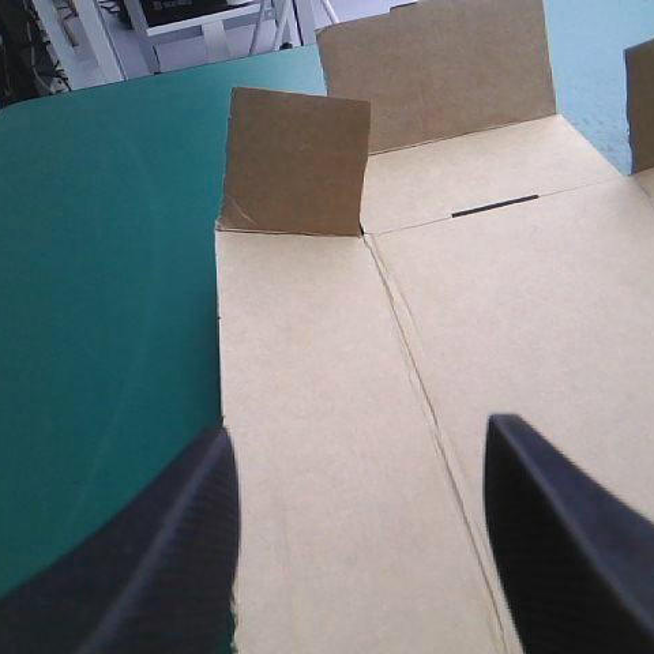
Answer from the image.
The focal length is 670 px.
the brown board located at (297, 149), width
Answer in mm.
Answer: My estimate is 84 millimetres.
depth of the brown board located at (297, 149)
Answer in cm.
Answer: Depth: 41.3 centimetres.
